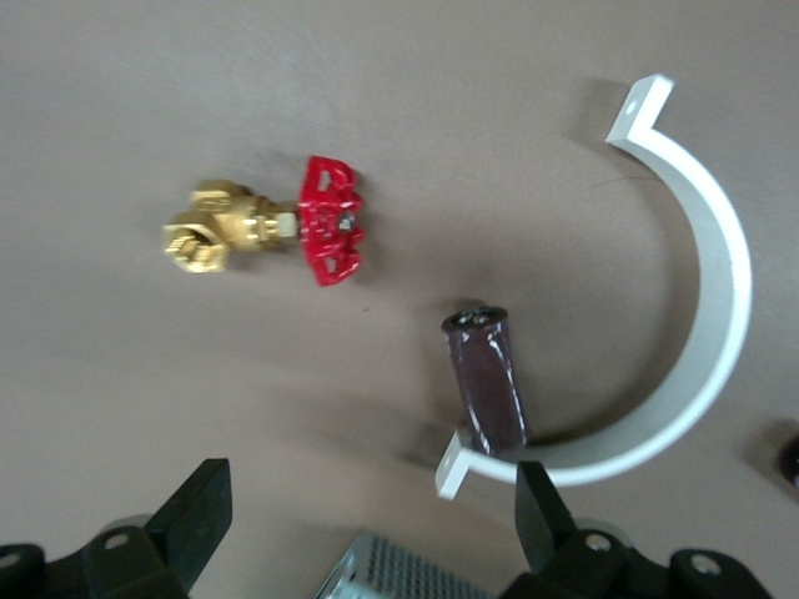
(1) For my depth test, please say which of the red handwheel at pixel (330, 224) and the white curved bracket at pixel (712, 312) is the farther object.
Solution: white curved bracket
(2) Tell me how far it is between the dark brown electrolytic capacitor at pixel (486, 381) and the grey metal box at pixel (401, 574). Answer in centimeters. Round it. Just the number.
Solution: 12
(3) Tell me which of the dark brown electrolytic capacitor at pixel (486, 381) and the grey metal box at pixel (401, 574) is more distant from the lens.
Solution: grey metal box
